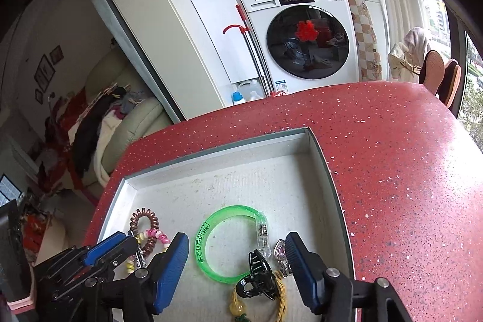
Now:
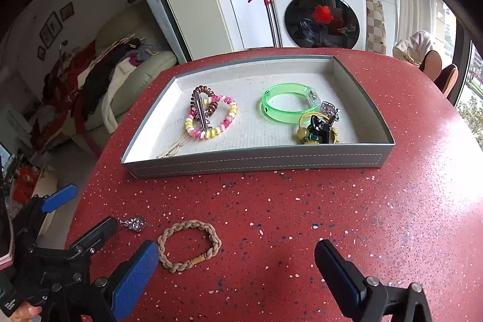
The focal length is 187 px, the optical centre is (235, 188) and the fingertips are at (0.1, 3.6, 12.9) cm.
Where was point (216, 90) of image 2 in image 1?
[158, 208]
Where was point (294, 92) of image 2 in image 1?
[243, 215]
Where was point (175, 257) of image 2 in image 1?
out of view
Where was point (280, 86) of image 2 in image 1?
[224, 210]
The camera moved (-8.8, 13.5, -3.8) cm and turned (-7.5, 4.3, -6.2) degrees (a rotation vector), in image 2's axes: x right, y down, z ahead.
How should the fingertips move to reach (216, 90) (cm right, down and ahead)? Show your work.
In image 1: (158, 208)
Lens distortion: too large to triangulate
Depth by eye: about 27.6 cm
Right of the camera: about -3.2 cm
Down from the camera: about -16.2 cm
Offset = (right, down, depth) - fingertips = (-3.2, -16.2, 27.6) - (0.1, 3.6, 12.9) = (-3.3, -19.8, 14.7) cm
Would closing now pinch that exact spot? no
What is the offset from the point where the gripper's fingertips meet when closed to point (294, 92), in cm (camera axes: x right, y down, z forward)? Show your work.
In image 1: (243, 215)
Lens distortion: too large to triangulate
Depth by eye: about 22.5 cm
Right of the camera: about 8.1 cm
Down from the camera: about -13.3 cm
Offset = (right, down, depth) - fingertips = (8.1, -13.3, 22.5) - (0.1, 3.6, 12.9) = (8.0, -16.9, 9.6) cm
Would closing now pinch that exact spot? no
